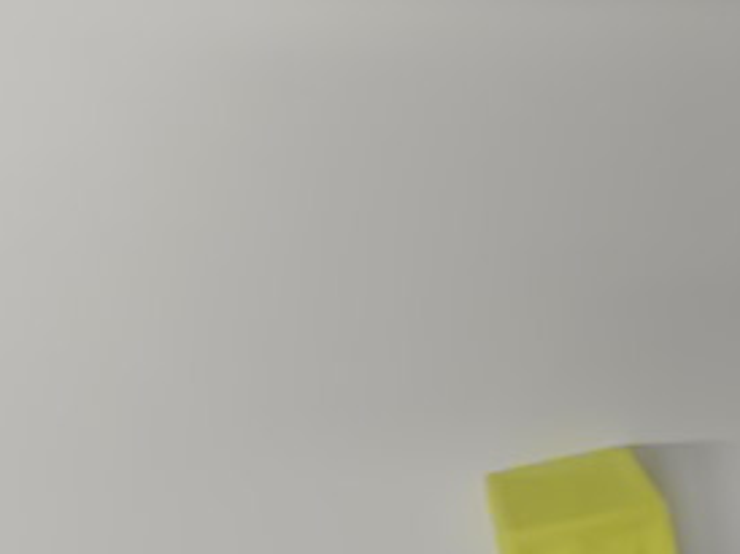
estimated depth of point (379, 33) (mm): 462
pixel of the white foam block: white foam block not visible
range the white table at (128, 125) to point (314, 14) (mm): 74
